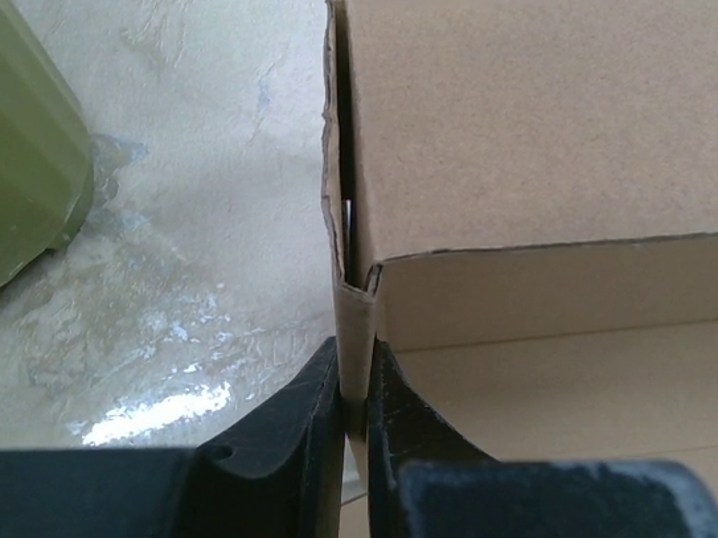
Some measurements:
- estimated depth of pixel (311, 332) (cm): 24.8
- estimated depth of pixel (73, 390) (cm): 23.5
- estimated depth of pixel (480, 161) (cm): 7.3
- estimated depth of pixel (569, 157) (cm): 7.4
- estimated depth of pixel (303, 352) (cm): 24.5
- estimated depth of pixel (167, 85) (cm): 27.7
